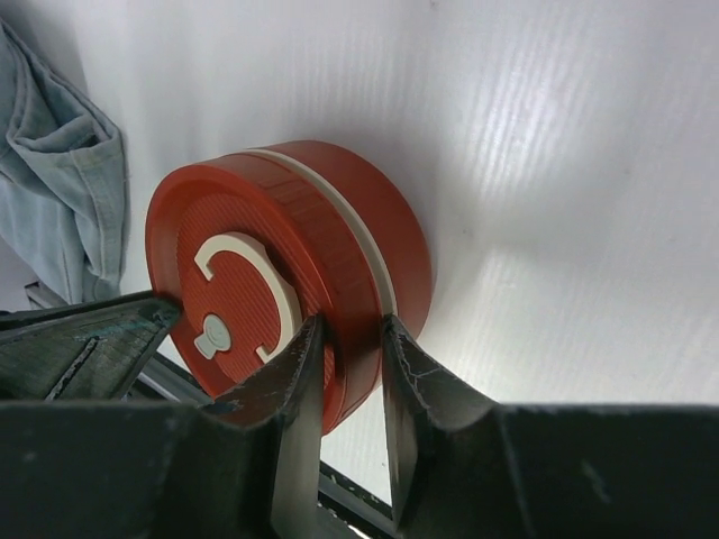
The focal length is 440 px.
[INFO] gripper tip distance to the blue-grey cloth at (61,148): 236 mm
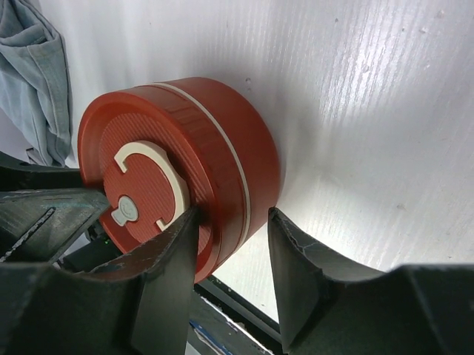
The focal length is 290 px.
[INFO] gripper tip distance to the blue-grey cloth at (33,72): 285 mm
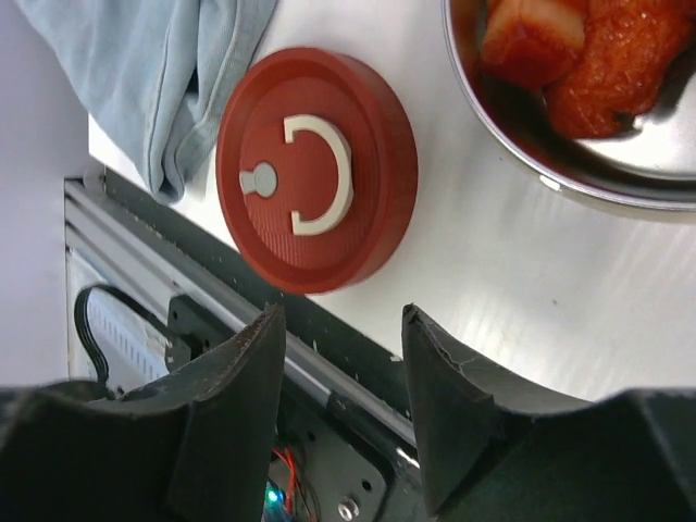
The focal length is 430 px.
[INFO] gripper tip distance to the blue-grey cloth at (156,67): 181 mm
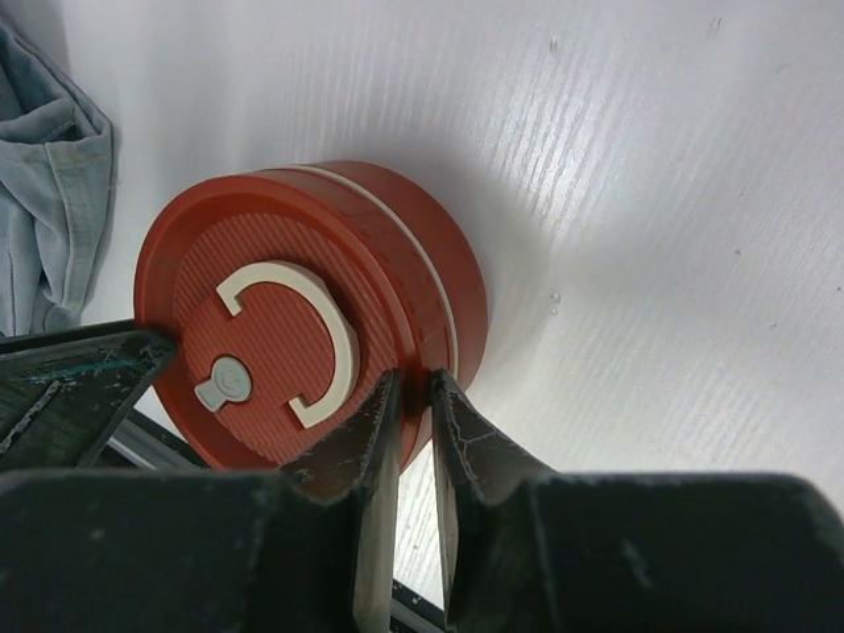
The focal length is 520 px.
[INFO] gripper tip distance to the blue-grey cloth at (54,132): 235 mm
